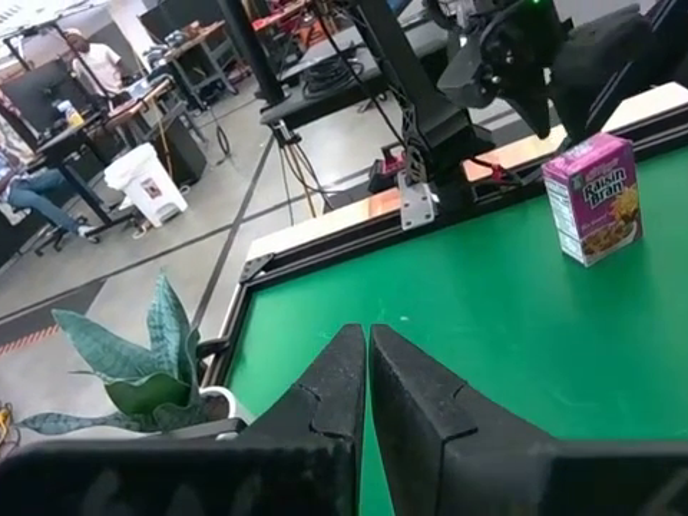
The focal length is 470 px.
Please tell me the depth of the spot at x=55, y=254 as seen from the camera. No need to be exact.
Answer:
Estimated at 4.62 m.
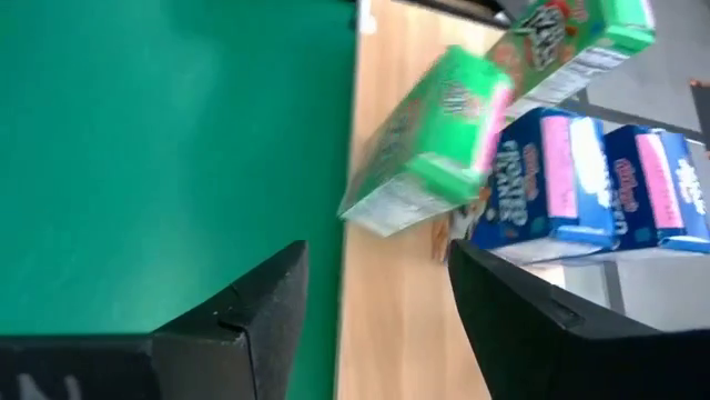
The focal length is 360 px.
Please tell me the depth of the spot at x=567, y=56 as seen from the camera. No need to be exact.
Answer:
Estimated at 0.25 m.
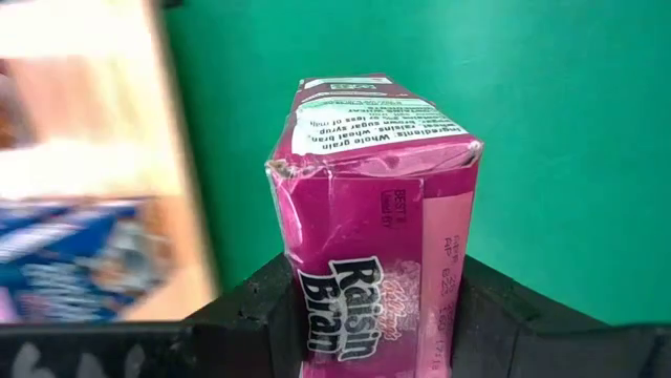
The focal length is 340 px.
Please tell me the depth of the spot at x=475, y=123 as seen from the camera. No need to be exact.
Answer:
Estimated at 0.26 m.
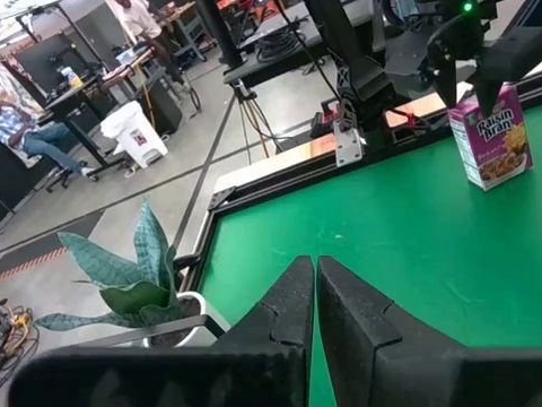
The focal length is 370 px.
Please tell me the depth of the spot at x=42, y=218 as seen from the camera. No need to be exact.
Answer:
Estimated at 4.29 m.
